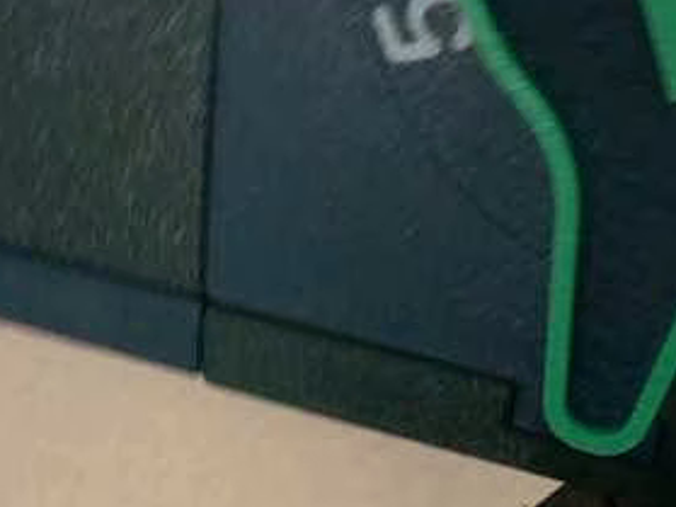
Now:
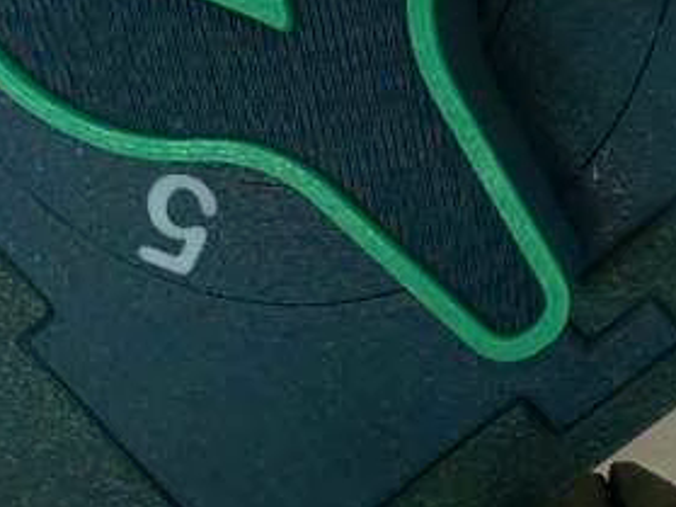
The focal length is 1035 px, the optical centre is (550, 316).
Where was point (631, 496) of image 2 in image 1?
on the gripper
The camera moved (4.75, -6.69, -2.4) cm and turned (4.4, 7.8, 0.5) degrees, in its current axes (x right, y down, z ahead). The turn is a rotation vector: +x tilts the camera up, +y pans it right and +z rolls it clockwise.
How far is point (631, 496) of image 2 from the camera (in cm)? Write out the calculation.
Same point in image 1: it moves with the camera, so can't triangulate
Estimated depth ≈ 12.3 cm
